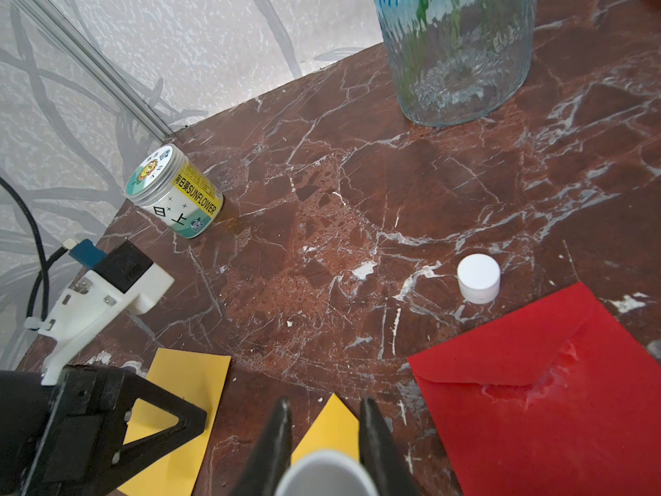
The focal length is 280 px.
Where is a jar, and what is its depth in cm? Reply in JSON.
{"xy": [168, 188], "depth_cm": 32.9}
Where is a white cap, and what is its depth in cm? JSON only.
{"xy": [479, 269], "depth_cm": 17.4}
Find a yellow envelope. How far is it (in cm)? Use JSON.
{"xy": [190, 374], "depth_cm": 26.3}
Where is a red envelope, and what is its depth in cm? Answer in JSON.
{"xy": [562, 414], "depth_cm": 13.9}
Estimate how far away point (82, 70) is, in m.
0.572
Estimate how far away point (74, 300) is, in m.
0.186
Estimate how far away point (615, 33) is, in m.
0.244
